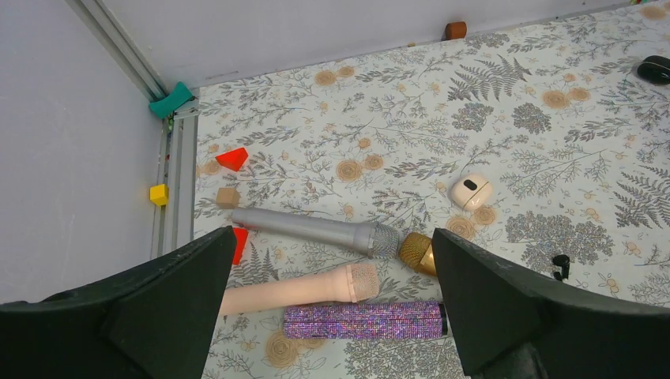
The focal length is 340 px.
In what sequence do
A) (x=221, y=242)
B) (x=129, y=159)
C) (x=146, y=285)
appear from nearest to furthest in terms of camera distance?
1. (x=146, y=285)
2. (x=221, y=242)
3. (x=129, y=159)

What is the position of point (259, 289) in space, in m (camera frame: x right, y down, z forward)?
(-0.096, 0.120, 0.421)

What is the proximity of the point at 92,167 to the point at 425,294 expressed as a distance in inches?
18.42

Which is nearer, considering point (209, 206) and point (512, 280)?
point (512, 280)

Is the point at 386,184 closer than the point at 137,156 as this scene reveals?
Yes

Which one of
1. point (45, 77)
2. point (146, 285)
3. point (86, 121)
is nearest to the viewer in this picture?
point (146, 285)

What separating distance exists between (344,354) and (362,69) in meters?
0.474

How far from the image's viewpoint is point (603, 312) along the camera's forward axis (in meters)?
0.055

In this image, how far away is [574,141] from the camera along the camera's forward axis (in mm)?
510

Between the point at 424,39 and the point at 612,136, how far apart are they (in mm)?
356

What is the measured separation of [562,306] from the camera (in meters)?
0.065

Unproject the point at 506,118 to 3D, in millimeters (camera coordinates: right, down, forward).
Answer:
(273, -121, 543)

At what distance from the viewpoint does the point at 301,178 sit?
20.78 inches

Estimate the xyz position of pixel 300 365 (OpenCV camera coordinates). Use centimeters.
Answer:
(-4.3, 20.7, 40.7)

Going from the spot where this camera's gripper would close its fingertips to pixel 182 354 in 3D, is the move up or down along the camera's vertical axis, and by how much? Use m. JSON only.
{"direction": "down", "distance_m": 0.029}

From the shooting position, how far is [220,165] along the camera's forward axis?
554 millimetres

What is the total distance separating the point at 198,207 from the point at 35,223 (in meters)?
0.198

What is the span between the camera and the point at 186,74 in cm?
62.8

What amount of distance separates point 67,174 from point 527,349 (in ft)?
1.623

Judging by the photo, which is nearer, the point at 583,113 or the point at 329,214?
the point at 329,214

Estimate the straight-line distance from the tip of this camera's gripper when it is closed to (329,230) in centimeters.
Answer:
29.9

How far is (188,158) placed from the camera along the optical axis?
578mm

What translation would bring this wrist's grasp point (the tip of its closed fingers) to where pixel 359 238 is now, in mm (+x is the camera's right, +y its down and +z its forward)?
(31, 38, 280)

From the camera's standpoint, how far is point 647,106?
52.7 cm

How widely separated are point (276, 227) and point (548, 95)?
0.489 metres

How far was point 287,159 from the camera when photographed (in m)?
0.546

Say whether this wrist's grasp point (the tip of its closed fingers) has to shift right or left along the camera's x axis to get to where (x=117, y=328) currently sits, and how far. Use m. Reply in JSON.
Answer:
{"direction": "left", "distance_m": 0.044}
